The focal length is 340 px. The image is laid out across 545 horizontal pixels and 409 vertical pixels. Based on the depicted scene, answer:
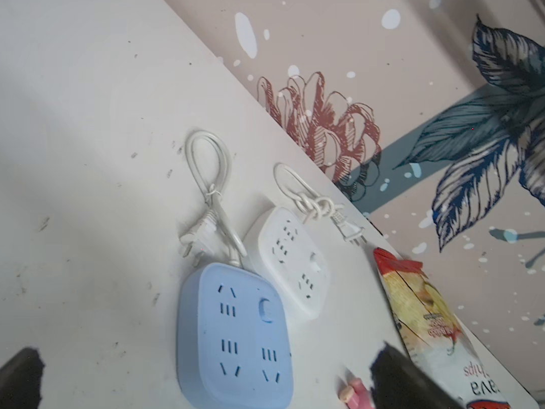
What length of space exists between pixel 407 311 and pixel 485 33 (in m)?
0.355

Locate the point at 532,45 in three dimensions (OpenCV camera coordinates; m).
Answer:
(0.320, -0.191, 0.487)

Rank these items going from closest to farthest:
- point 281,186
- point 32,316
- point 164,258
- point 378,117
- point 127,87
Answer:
1. point 32,316
2. point 164,258
3. point 127,87
4. point 281,186
5. point 378,117

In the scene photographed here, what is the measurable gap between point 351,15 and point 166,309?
43.1cm

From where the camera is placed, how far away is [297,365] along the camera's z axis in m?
0.355

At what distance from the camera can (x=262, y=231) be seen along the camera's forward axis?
355 mm

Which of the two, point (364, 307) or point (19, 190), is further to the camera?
point (364, 307)

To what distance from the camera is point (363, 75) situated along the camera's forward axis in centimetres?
52.8

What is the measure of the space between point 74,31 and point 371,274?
0.499m

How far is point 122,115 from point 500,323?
2.641 feet

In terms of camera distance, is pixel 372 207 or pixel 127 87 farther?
pixel 372 207

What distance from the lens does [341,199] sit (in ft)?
1.972

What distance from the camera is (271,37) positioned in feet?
1.650

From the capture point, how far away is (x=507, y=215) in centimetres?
64.5

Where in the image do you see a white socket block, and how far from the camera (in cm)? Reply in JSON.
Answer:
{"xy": [292, 266], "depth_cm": 36.6}

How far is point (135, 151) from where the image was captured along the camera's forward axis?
30.5 cm

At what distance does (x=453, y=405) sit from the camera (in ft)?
0.276

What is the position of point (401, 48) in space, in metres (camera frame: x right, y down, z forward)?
(0.175, -0.206, 0.501)
